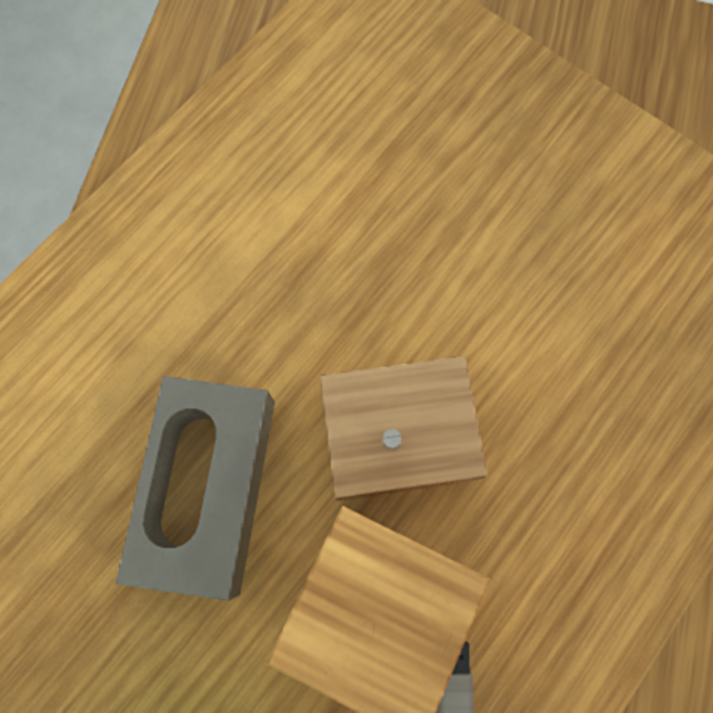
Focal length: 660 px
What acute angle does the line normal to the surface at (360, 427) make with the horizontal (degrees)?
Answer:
about 90 degrees
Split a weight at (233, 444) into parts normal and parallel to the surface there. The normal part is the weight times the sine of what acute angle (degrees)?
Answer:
about 90 degrees
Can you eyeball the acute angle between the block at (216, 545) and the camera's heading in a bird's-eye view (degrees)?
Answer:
about 11 degrees
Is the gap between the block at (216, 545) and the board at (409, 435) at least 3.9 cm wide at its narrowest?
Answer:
no
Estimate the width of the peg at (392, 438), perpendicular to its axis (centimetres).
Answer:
about 0.8 cm
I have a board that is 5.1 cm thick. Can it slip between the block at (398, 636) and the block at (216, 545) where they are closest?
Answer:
no
